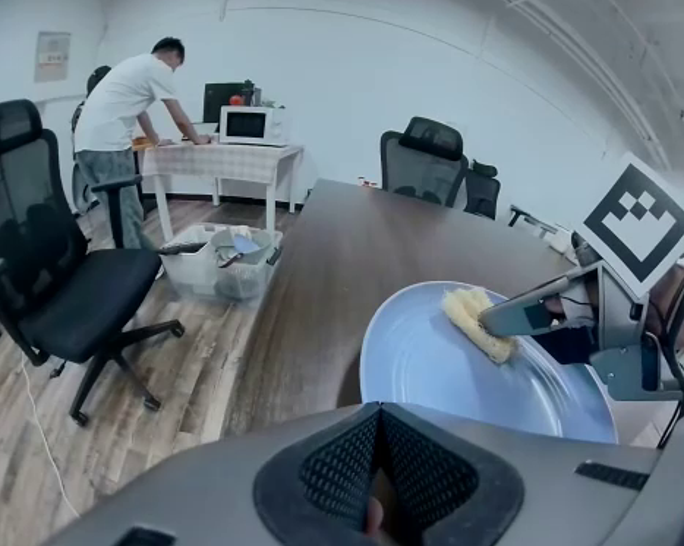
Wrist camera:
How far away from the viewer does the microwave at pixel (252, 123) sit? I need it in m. approximately 1.36 m
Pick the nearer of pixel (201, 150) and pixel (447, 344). pixel (447, 344)
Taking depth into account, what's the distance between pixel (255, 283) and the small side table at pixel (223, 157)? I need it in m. approximately 0.90 m
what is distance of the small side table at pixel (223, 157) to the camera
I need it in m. approximately 1.37 m
